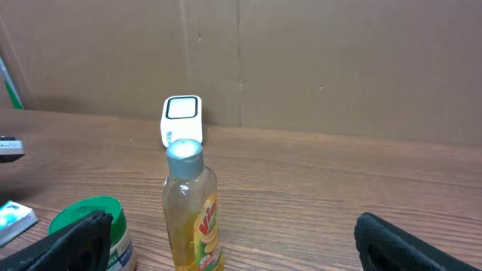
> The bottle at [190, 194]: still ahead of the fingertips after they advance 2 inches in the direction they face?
yes
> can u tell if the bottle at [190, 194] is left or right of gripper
left
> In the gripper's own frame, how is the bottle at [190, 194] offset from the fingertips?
left by 1.7 inches, down by 2.5 inches, forward by 3.9 inches
